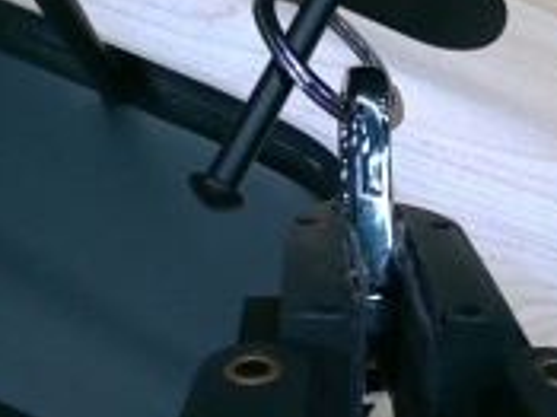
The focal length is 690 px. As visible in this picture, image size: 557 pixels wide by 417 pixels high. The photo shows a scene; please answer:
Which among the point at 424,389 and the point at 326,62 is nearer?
the point at 424,389

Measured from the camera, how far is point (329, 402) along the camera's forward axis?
0.257ft

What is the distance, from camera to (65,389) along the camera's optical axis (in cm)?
27.7

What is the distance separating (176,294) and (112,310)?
0.03m

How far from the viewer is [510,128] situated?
0.30m

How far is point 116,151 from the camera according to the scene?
0.30 m

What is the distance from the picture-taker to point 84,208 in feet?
0.96

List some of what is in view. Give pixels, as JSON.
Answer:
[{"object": "small silver metal clasp", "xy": [367, 183]}]

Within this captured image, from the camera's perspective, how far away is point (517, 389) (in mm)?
69

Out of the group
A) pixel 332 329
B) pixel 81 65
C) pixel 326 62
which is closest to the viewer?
pixel 332 329

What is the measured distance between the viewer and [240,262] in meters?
0.29

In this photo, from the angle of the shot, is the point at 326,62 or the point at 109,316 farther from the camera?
the point at 326,62

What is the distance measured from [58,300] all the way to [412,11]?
223 millimetres

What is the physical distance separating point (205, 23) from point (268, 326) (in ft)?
0.81

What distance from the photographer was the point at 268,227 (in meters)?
0.29

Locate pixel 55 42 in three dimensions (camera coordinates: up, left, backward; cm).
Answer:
(7.0, 9.5, -30.3)

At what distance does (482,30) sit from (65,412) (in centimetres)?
23.2

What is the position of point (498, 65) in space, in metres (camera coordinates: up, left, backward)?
(0.063, -0.098, -0.306)
